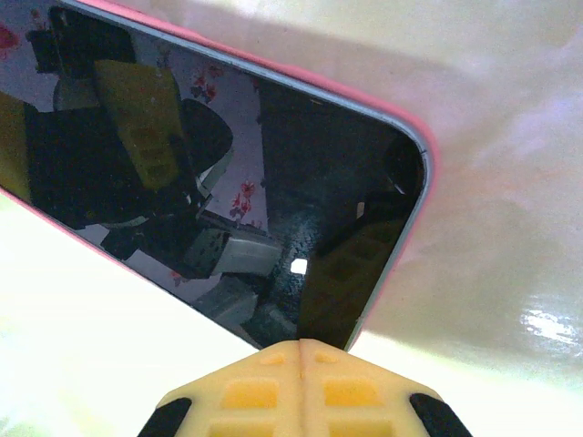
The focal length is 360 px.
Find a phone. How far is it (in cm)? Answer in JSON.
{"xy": [258, 187], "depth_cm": 9.5}
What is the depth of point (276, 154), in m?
0.091
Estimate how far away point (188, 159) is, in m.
0.101
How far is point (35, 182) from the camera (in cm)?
12.4
